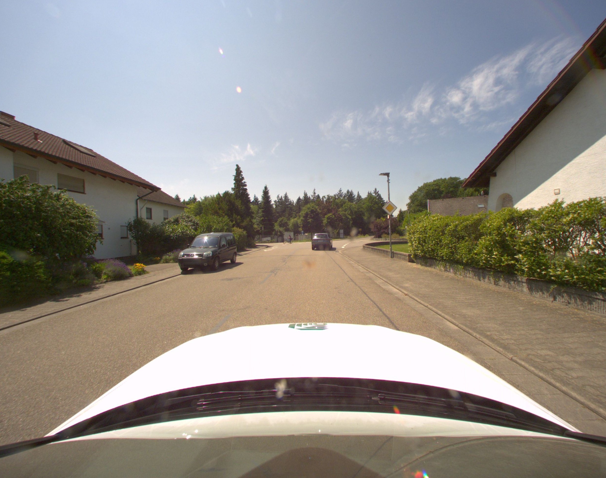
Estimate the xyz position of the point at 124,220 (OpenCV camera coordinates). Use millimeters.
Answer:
(-12607, -1320, 16840)

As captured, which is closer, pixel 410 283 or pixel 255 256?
pixel 410 283

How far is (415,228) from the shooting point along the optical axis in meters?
10.00

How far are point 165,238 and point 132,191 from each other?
457cm

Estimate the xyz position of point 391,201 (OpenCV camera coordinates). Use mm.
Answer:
(4975, -2071, 13297)

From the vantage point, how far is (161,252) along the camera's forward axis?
1711 centimetres

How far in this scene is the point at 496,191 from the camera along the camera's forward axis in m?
10.8

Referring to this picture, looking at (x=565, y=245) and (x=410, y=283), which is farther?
(x=410, y=283)

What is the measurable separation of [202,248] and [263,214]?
46186 millimetres

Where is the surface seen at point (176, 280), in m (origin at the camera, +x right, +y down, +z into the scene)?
(-4.71, 1.52, 8.89)

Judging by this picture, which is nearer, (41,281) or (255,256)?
(41,281)

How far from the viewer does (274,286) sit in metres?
7.14

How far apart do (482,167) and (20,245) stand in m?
16.6

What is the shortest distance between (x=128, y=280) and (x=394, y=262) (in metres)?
11.1

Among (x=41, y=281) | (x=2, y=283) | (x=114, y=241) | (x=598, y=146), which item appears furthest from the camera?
(x=114, y=241)

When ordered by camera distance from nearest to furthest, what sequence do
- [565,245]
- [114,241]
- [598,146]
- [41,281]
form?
[565,245] → [41,281] → [598,146] → [114,241]

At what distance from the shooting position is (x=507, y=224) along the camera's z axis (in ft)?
20.2

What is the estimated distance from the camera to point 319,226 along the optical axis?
61.0 metres

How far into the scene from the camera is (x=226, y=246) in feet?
41.0

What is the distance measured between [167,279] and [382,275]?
815 centimetres

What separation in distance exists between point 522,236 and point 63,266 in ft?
45.1

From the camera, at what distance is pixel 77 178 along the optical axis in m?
13.4

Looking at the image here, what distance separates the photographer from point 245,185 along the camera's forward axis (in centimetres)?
3574
